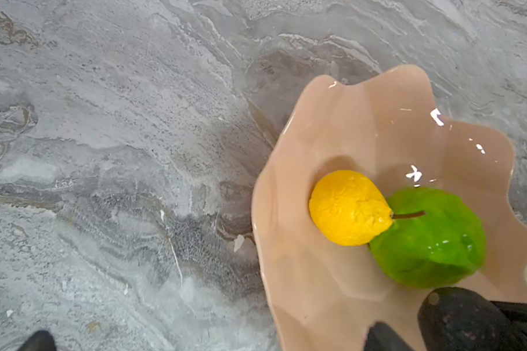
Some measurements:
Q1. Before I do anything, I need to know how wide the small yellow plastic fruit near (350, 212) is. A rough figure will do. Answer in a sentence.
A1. From the image, the width of the small yellow plastic fruit near (350, 212) is estimated at 49 millimeters.

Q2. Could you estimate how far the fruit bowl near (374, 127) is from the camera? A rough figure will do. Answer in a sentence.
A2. The fruit bowl near (374, 127) appears at a camera distance of 323 millimeters.

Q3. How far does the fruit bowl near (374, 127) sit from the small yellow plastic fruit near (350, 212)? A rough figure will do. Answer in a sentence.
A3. The small yellow plastic fruit near (350, 212) and the fruit bowl near (374, 127) are 84 millimeters apart.

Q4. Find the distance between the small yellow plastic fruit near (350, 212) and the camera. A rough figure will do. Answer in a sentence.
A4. The small yellow plastic fruit near (350, 212) appears at a camera distance of 272 millimeters.

